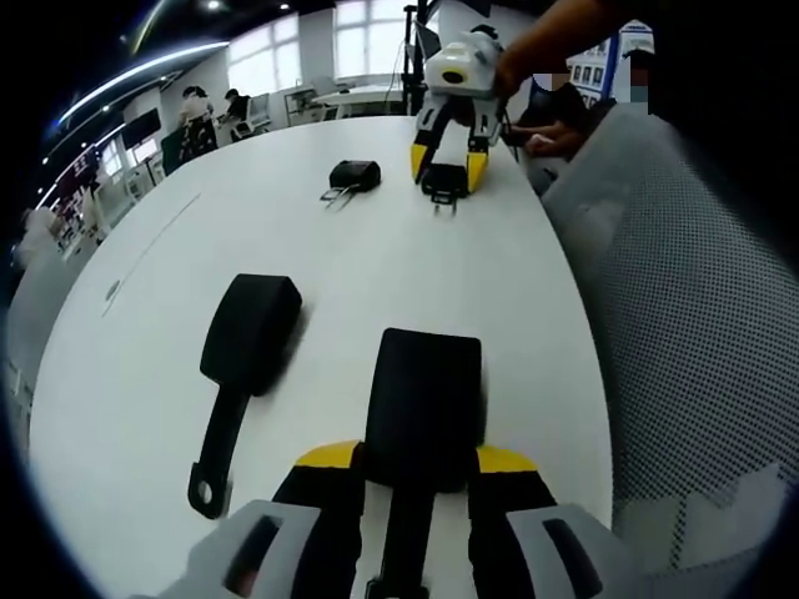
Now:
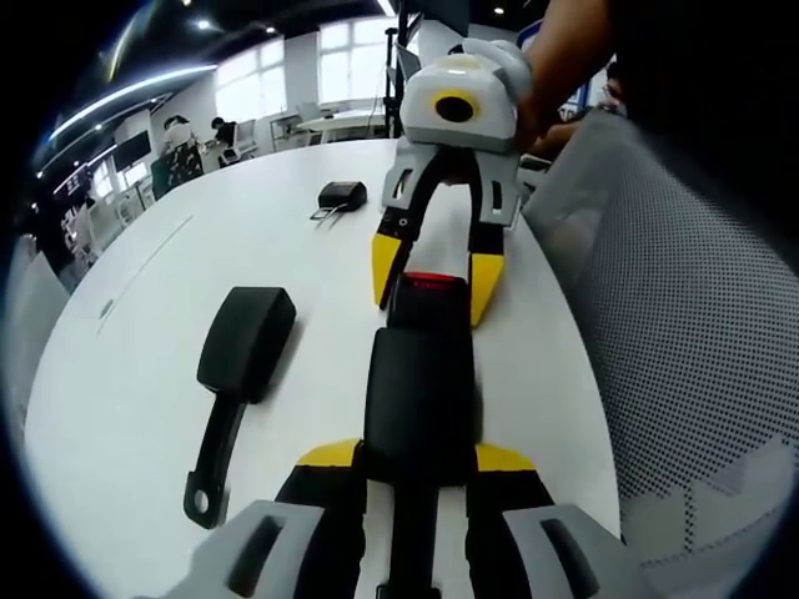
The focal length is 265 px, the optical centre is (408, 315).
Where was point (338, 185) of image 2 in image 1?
[351, 164]
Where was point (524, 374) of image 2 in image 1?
[535, 377]
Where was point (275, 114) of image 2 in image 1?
[289, 88]
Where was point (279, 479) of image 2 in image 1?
[280, 475]
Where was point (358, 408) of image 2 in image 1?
[363, 404]
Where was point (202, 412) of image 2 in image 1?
[206, 403]
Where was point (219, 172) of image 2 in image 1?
[229, 149]
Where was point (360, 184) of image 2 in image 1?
[373, 163]
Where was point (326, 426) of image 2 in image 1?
[330, 421]
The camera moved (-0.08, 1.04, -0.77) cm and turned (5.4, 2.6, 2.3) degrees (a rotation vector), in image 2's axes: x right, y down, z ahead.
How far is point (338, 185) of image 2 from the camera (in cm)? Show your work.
Same point in image 1: (351, 164)
Lens distortion: too large to triangulate
Depth ≈ 28.7 cm
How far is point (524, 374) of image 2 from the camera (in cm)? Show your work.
Same point in image 1: (535, 377)
Lens distortion: too large to triangulate
Depth ≈ 15.0 cm
